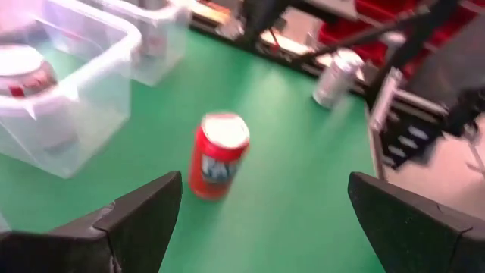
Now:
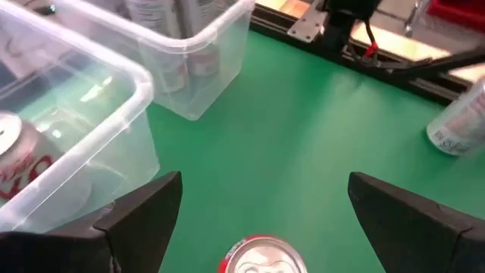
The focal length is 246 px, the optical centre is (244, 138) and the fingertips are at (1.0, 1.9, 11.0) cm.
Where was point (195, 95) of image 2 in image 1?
[151, 68]
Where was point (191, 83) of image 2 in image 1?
[145, 59]
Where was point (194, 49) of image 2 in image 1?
[160, 21]
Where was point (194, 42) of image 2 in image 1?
[160, 16]
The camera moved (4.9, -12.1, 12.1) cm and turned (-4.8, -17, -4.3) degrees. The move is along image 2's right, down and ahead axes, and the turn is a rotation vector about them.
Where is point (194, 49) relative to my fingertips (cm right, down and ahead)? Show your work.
In image 1: (160, 21)
Lens distortion: small
Corrected for the turn = (160, 21) rotated by (4.8, 17, 4.3) degrees = (244, -2)
Shift in y = -2 − 49 = -51 px
Pixels from centre = -2 − 138 = -140 px
Depth = (focal length × move down − pixels from centre × move ahead) / shift = (246 × (-12.1) − (-140) × 12.1) / (-51) = (-2976.6 − (-1694)) / (-51) = -1282.6 / (-51) = 25.1 cm
Right of the camera = (x − centre x) × depth / focal length = (194 − 244) × 25.1 / 246 = -5.1 cm
Down from the camera = (y − centre y) × depth / focal length = (49 − 138) × 25.1 / 246 = -9.1 cm
From the fingertips = (right, down, depth) − fingertips = (-5.1, -9.1, 25.1) − (1.0, 1.9, 11.0) = (-6.1, -11.0, 14.1) cm
Would the fingertips close on that exact spot? no
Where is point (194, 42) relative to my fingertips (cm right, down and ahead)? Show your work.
In image 1: (160, 16)
Lens distortion: small
Corrected for the turn = (160, 16) rotated by (4.8, 17, 4.3) degrees = (244, -7)
Shift in x = 244 − 194 = 50 px
Pixels from centre = 244 − 244 = 0 px
Depth = (focal length × move right − pixels from centre × move ahead) / shift = (246 × 4.9 − 0 × 12.1) / 50 = (1205.4 − 0) / 50 = 1205.4 / 50 = 24.1 cm
Right of the camera = (x − centre x) × depth / focal length = (194 − 244) × 24.1 / 246 = -4.9 cm
Down from the camera = (y − centre y) × depth / focal length = (42 − 138) × 24.1 / 246 = -9.4 cm
From the fingertips = (right, down, depth) − fingertips = (-4.9, -9.4, 24.1) − (1.0, 1.9, 11.0) = (-5.9, -11.3, 13.1) cm
Would the fingertips close on that exact spot? no
